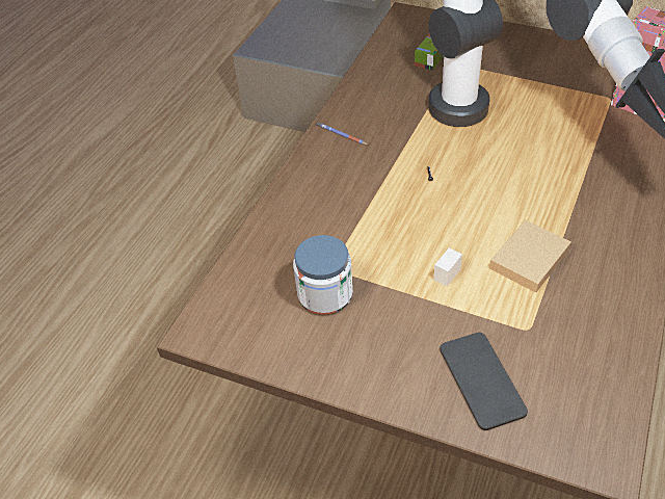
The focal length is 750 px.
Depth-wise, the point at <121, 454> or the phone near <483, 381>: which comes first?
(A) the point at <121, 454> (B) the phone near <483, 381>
B
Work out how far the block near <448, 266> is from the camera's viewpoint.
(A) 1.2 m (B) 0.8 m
A
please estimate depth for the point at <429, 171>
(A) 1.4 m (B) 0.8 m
A
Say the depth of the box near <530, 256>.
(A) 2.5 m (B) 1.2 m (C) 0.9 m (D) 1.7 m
B
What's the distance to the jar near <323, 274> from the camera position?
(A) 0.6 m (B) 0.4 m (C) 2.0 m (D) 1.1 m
D
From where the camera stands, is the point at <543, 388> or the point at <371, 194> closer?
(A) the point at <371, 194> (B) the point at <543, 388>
B
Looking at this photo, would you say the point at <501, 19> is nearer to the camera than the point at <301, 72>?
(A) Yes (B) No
A
